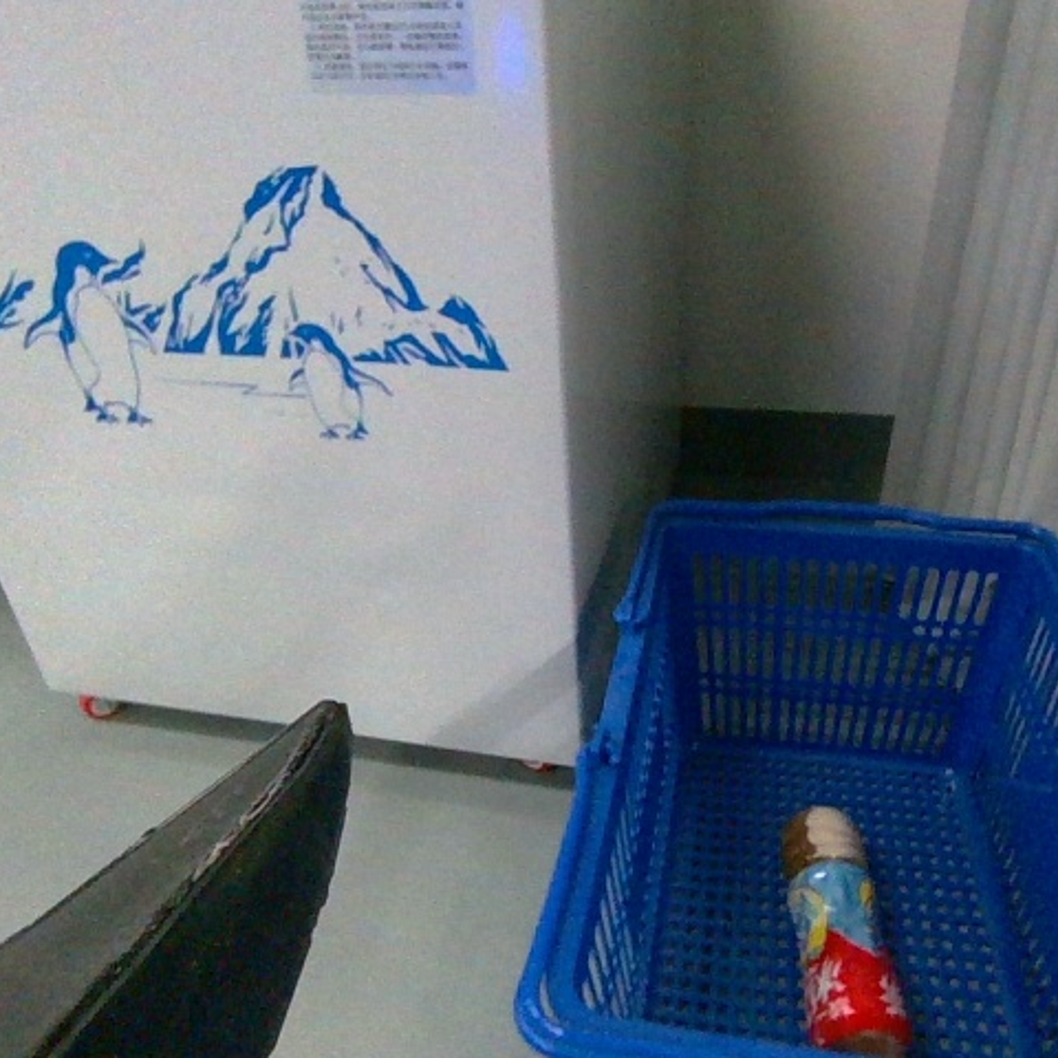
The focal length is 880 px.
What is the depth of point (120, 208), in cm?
52.1
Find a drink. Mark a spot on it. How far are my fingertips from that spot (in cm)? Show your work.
Where the fingertips would meet: at (699, 736), depth ≈ 10.0 cm
Drink: at (834, 959), depth ≈ 57.5 cm
Ahead = object depth - fingertip depth = 57.5 - 10.0 = 47.5 cm
Right of the fingertips ≈ 12.6 cm
Down from the fingertips ≈ 25.4 cm
Straight-line distance = √(ahead² + right² + down²) = √(47.5² + 12.6² + 25.4²) = 55.3 cm
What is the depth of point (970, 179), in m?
0.913
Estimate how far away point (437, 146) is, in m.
0.478
